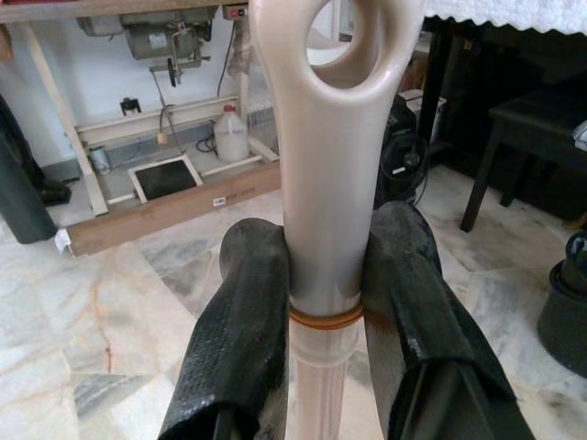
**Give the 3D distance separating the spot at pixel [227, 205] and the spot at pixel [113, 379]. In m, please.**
0.73 m

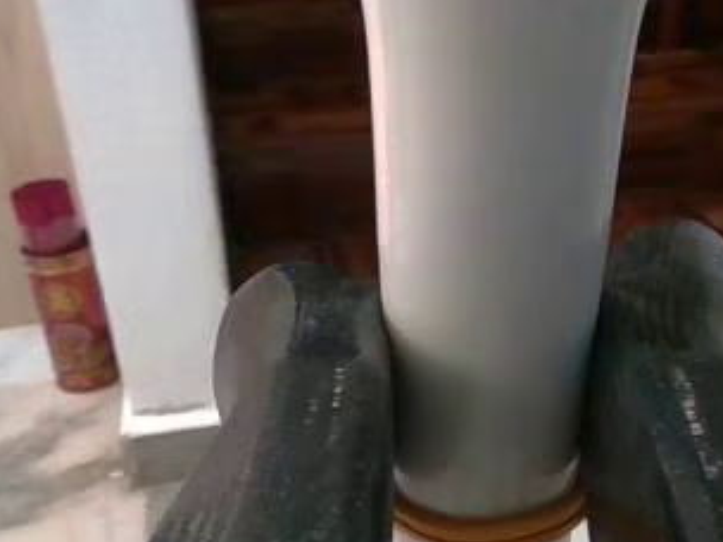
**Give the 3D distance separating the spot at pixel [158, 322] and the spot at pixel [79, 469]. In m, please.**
0.28 m

